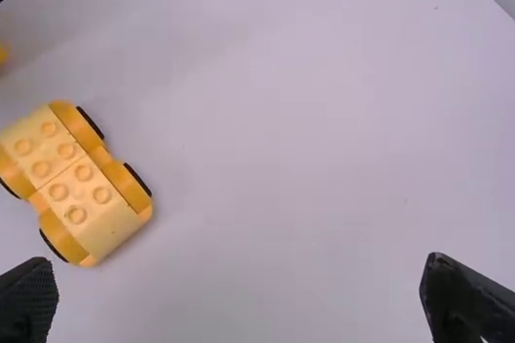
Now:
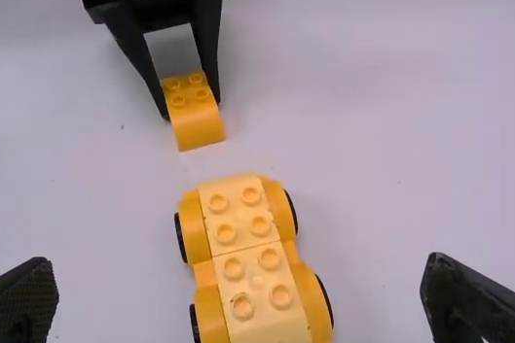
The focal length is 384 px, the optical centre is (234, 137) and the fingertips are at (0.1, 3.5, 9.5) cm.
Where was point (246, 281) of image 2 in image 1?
[71, 196]
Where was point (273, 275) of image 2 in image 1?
[89, 182]
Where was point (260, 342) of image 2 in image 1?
[98, 230]
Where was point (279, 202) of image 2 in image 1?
[76, 121]
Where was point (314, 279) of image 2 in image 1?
[123, 168]
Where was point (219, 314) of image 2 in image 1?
[61, 227]
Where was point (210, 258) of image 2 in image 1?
[36, 191]
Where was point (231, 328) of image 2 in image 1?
[73, 232]
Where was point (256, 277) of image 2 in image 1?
[78, 189]
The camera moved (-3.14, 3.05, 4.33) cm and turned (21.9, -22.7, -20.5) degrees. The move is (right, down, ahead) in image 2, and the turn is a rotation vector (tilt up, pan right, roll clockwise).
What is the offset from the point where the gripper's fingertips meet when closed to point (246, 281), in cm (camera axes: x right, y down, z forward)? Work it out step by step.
Match in image 1: (71, 196)
Lens distortion: small
Without the rotation = (71, 196) rotated by (-21.9, 22.7, 20.5) degrees = (185, 310)
Parallax in x = 185 - 246 = -61 px
Pixels from centre = 185 - 234 = -49 px
Depth = (focal length × move right - pixels from centre × move ahead) / parallax = (384 × (-3.14) - (-49) × 4.33) / (-61) = (-1205.76 - (-212.17)) / (-61) = -993.59 / (-61) = 16.3 cm
Right of the camera = (x - centre x) × depth / focal length = (246 - 234) × 16.3 / 384 = 0.5 cm
Down from the camera = (y - centre y) × depth / focal length = (281 - 137) × 16.3 / 384 = 6.1 cm
Offset = (right, down, depth) - fingertips = (0.5, 6.1, 16.3) - (0.1, 3.5, 9.5) = (0.4, 2.6, 6.8) cm
Between the fingers? no
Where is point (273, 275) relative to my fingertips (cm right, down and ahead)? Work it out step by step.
Match in image 1: (89, 182)
Lens distortion: small
Without the rotation = (89, 182) rotated by (-21.9, 22.7, 20.5) degrees = (206, 304)
Parallax in x = 206 - 273 = -67 px
Pixels from centre = 206 - 234 = -28 px
Depth = (focal length × move right - pixels from centre × move ahead) / parallax = (384 × (-3.14) - (-28) × 4.33) / (-67) = (-1205.76 - (-121.24)) / (-67) = -1084.52 / (-67) = 16.2 cm
Right of the camera = (x - centre x) × depth / focal length = (273 - 234) × 16.2 / 384 = 1.6 cm
Down from the camera = (y - centre y) × depth / focal length = (275 - 137) × 16.2 / 384 = 5.8 cm
Offset = (right, down, depth) - fingertips = (1.6, 5.8, 16.2) - (0.1, 3.5, 9.5) = (1.5, 2.3, 6.7) cm
Between the fingers? no
